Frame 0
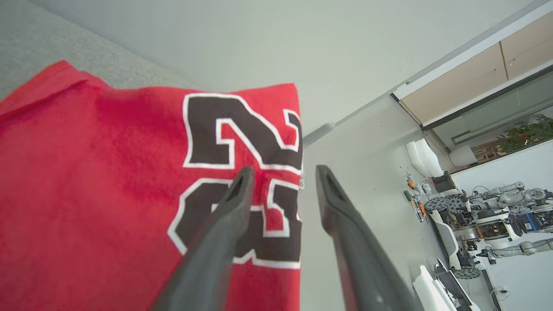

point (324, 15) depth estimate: 454 millimetres
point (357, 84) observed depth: 622 millimetres
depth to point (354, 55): 538 millimetres
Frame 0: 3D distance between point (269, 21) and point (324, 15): 120 millimetres
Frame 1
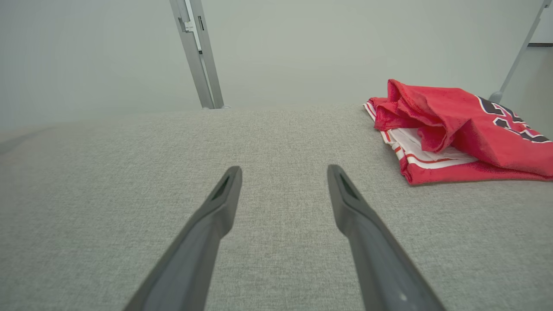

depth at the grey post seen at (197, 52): 628 millimetres
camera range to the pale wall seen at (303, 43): 614 millimetres
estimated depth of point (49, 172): 262 millimetres
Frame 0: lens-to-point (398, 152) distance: 2273 millimetres
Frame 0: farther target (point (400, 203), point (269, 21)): Point (400, 203)
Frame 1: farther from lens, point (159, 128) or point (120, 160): Point (159, 128)
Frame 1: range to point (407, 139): 257 millimetres
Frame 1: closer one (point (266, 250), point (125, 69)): Point (266, 250)
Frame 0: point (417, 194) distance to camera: 2044 millimetres
